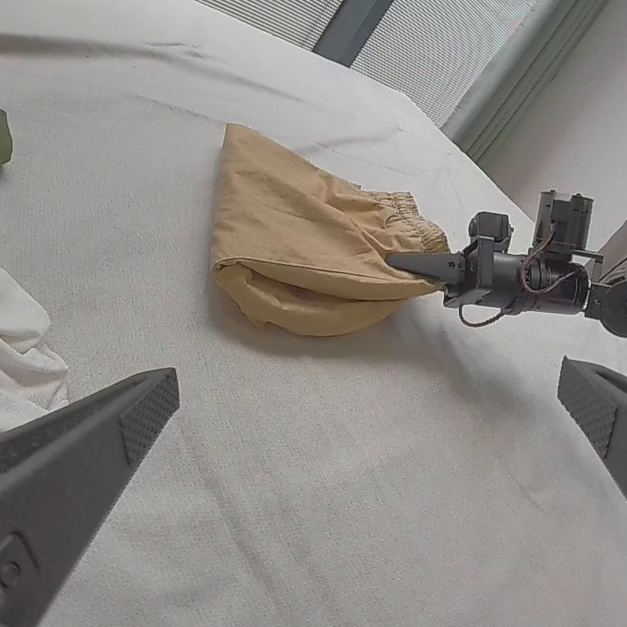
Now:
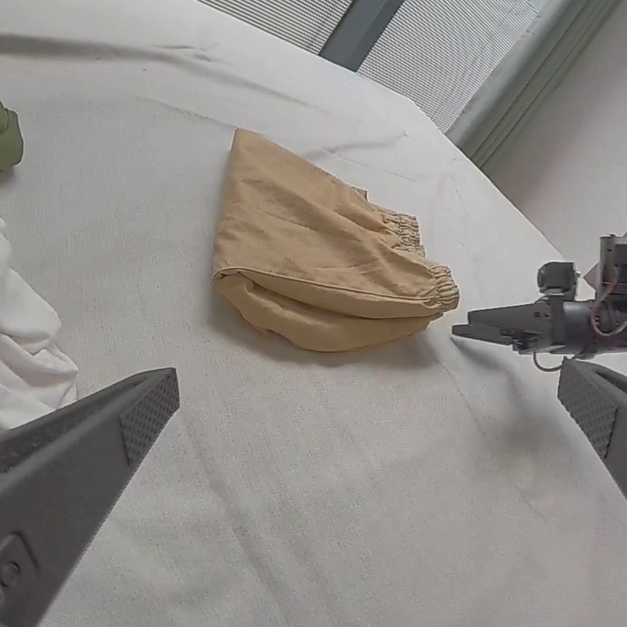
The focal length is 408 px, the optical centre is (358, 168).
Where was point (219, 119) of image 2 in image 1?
[211, 115]
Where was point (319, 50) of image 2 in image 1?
[312, 46]
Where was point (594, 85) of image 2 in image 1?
[588, 78]
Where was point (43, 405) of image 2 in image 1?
[34, 405]
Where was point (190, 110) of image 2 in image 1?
[182, 106]
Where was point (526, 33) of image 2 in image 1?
[520, 27]
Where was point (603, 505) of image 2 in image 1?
[603, 498]
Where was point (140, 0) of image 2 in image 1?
out of view
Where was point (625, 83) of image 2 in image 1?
[620, 76]
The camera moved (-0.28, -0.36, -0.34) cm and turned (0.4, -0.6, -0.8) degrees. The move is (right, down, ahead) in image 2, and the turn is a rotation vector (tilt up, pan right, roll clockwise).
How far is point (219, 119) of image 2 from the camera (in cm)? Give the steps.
Match in image 1: (211, 115)
Lens distortion: small
Without the rotation = (211, 115) rotated by (-0.4, 0.6, 0.8) degrees = (217, 116)
Parallax in y = 116 - 119 = -3 px, too small to triangulate
Depth ~ 53.3 cm
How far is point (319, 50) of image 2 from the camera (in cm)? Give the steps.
Match in image 1: (312, 46)
Lens distortion: small
Without the rotation = (312, 46) rotated by (-0.4, 0.6, 0.8) degrees = (318, 49)
Parallax in x = 318 - 319 = -1 px, too small to triangulate
Depth ~ 148.7 cm
